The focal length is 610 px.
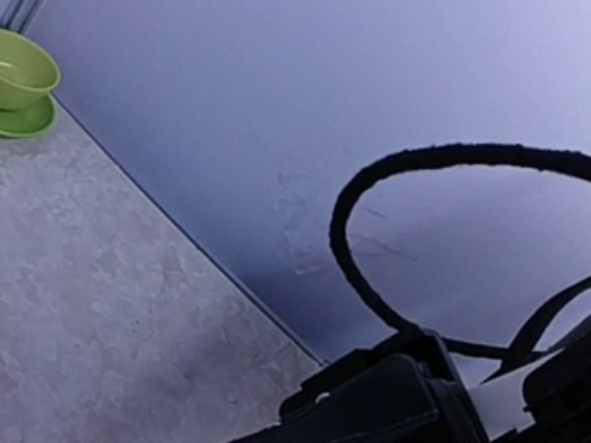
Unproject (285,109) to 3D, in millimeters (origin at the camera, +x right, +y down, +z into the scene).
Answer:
(-13, -132, 720)

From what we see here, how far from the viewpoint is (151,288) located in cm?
59.8

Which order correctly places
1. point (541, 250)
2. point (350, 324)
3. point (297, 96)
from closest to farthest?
point (541, 250), point (297, 96), point (350, 324)

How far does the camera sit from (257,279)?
78.6 centimetres

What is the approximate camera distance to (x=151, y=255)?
0.635 m

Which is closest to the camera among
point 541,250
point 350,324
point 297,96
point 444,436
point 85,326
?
point 444,436

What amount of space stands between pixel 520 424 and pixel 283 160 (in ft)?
1.935

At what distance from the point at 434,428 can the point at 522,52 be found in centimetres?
55.6

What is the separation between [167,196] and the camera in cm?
80.0

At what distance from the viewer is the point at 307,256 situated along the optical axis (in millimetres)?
756

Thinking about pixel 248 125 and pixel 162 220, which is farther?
pixel 248 125

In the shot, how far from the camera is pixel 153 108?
0.776 metres

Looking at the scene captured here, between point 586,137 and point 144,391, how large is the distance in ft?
1.700

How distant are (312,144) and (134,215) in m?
0.222

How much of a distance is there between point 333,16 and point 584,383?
0.609m

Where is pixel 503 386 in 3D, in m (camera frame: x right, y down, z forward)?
(0.063, 0.051, 0.176)

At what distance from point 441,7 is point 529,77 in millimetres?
123

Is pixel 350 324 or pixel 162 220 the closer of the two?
pixel 162 220

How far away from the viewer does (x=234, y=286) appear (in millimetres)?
698

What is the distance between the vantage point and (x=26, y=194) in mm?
565

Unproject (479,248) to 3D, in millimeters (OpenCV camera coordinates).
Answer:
(211, 31, 685)

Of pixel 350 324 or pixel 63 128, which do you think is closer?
pixel 63 128

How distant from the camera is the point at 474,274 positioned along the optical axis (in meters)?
0.694
